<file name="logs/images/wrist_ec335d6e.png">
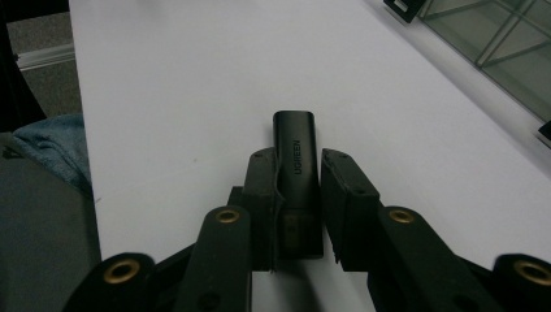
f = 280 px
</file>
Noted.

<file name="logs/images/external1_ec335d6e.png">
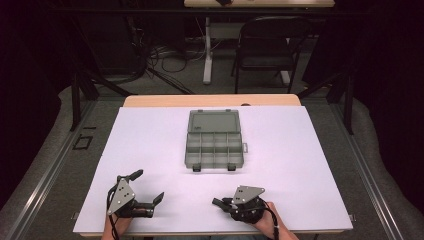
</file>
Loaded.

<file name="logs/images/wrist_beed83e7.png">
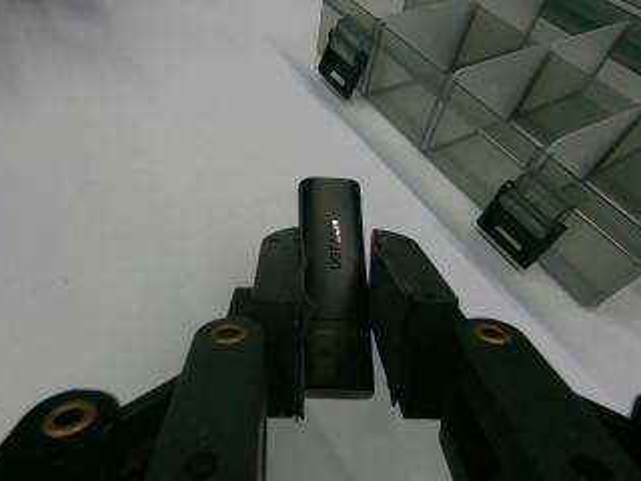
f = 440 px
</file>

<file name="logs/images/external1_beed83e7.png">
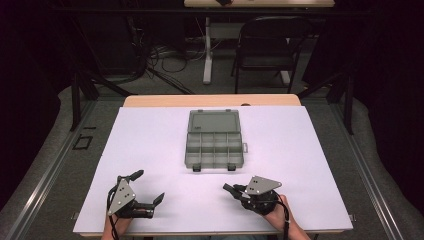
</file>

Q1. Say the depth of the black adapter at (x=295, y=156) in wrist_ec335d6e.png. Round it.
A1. 4 in

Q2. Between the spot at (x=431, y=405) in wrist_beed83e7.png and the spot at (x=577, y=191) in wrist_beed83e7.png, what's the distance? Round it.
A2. 4 in

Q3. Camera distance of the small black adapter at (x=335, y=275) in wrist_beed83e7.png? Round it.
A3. 4 in

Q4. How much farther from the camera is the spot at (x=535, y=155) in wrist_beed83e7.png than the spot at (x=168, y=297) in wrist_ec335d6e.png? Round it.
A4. 4 in

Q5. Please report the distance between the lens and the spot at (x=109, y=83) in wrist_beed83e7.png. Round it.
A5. 8 in

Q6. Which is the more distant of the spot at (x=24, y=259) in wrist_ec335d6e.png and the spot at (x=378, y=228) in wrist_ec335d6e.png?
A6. The spot at (x=24, y=259) in wrist_ec335d6e.png

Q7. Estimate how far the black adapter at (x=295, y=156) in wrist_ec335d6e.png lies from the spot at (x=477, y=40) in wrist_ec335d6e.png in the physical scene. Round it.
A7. 5 in

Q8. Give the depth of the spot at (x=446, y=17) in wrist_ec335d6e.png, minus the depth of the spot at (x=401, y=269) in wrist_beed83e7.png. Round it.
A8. 3 in

